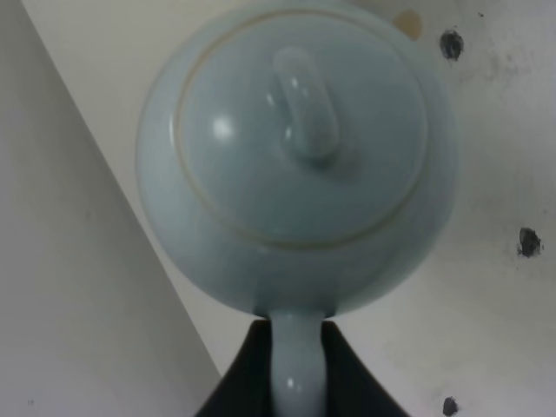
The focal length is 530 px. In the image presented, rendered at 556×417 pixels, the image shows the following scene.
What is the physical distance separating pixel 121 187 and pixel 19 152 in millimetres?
74

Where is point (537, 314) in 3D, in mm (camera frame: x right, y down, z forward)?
(109, 45, 225)

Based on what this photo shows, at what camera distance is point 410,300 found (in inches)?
10.38

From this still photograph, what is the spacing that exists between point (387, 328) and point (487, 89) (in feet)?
0.464

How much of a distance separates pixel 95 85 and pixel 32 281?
14.9cm

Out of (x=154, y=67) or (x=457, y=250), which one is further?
(x=154, y=67)

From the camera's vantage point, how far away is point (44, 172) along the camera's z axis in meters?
0.387

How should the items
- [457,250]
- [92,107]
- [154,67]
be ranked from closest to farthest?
[457,250], [154,67], [92,107]

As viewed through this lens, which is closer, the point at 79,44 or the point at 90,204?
the point at 79,44

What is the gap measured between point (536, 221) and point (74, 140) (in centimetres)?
32.0

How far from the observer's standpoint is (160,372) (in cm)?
43.5

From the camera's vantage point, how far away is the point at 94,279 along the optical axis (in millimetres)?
406

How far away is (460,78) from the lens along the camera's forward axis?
0.198m

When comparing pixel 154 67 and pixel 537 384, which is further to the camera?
pixel 154 67

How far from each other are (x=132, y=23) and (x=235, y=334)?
0.218 metres

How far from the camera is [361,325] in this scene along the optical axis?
294mm

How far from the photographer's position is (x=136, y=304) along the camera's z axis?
1.384 feet

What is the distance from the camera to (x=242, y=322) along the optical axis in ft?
1.205

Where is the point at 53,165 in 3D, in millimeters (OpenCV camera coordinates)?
(-165, -30, 390)

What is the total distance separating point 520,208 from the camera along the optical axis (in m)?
0.207

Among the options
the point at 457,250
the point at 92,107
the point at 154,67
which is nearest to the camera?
the point at 457,250

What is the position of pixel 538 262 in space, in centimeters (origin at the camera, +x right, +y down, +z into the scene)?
(10.4, 2.3, 21.3)

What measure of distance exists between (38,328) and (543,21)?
36.6 centimetres
